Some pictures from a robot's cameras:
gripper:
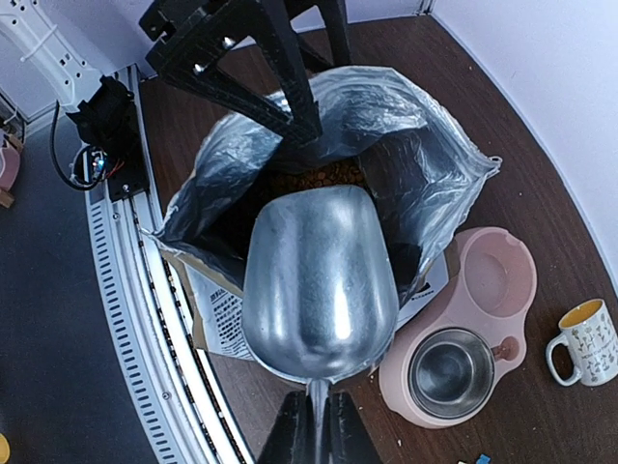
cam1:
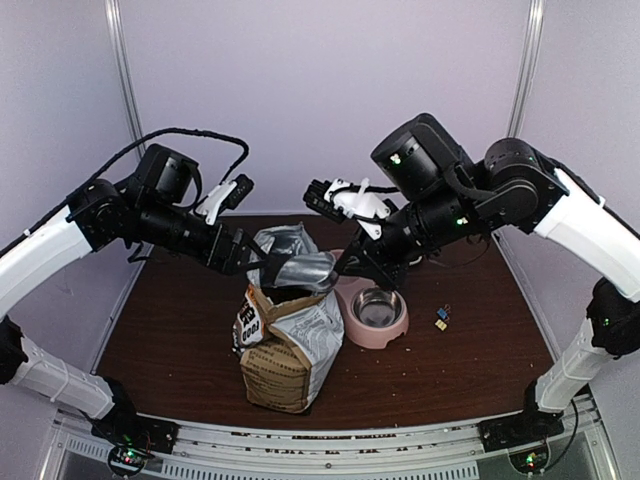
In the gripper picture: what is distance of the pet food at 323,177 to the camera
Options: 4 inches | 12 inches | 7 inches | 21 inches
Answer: 12 inches
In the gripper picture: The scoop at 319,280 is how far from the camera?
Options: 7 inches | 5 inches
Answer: 5 inches
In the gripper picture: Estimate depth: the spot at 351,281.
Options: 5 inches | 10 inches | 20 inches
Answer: 5 inches
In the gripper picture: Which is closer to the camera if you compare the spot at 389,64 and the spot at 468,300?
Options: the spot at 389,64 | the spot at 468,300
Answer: the spot at 468,300
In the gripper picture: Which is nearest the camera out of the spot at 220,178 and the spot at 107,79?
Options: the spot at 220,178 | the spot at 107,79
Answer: the spot at 220,178
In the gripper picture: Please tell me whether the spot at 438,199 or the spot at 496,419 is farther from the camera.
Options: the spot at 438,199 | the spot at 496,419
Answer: the spot at 496,419
